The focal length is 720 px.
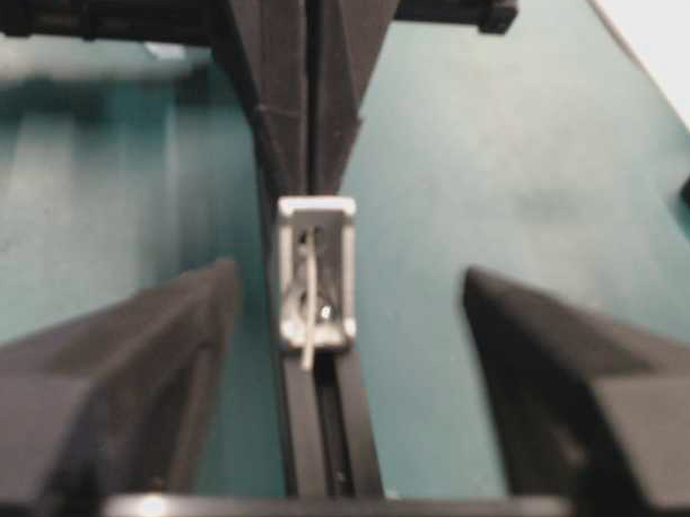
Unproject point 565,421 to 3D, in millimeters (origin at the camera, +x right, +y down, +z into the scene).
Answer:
(33, 25, 109)

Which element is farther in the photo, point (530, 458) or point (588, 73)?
point (588, 73)

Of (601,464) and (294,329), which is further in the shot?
(294,329)

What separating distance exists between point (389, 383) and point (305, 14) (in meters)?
0.11

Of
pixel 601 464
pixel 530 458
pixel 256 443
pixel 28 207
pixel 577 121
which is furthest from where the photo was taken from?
pixel 577 121

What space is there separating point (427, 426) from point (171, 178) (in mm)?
129

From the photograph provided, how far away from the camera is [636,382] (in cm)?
9.3

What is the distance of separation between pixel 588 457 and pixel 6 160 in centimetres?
23.1

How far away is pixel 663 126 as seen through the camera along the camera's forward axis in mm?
344

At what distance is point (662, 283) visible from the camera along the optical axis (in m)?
0.27

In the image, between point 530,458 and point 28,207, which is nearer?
point 530,458

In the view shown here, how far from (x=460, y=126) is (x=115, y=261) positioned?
16.2 cm

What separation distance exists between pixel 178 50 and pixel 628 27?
0.825 ft

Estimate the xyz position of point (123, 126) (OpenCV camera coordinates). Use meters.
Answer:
(-0.087, -0.052, 0.279)

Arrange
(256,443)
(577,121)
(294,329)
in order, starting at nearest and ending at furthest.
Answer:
1. (294,329)
2. (256,443)
3. (577,121)

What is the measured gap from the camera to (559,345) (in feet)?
0.35

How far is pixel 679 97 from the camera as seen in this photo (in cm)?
35.9

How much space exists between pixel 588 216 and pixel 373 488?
17.3cm

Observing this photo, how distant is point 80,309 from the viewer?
22.0 centimetres

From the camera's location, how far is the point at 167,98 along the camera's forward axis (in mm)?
295

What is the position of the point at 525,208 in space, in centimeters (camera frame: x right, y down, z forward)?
(7.2, -2.0, 28.8)

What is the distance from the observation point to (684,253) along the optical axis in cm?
28.5

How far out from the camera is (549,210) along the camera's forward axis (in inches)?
11.39
